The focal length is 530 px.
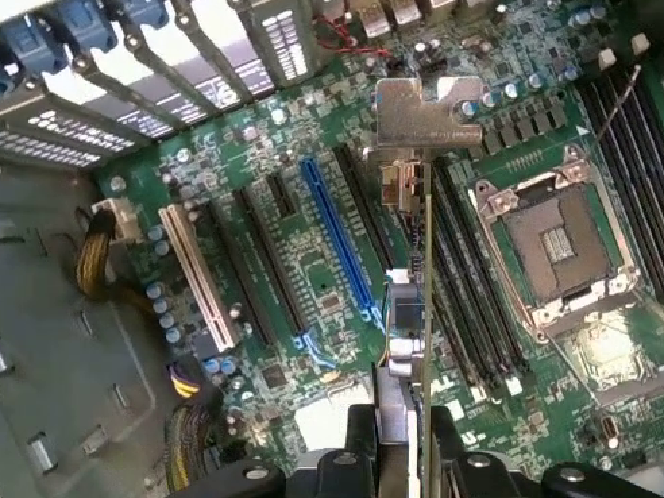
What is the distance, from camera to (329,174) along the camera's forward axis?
0.306 metres

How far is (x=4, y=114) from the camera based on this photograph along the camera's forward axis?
0.659 feet

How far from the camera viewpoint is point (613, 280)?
0.976 ft

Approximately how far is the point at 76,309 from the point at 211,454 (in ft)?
0.393

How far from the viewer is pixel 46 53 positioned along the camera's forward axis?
18.7 centimetres

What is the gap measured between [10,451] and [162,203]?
0.161 meters

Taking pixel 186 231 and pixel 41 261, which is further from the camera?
pixel 186 231

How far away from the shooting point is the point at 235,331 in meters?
0.306

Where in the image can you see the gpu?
[419, 293]

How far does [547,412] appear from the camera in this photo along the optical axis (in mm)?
305

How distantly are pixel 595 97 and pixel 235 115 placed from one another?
206mm

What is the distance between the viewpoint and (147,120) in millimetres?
271

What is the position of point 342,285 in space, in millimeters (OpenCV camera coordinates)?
(6, 21, 308)

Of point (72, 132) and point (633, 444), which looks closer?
point (72, 132)

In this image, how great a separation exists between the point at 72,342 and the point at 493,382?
21.6 cm

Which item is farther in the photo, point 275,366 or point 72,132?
point 275,366

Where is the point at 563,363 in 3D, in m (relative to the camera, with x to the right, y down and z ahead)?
(0.136, 0.067, 0.303)

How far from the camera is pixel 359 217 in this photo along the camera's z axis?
0.304m

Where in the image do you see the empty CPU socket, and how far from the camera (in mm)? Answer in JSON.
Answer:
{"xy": [560, 240], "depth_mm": 301}
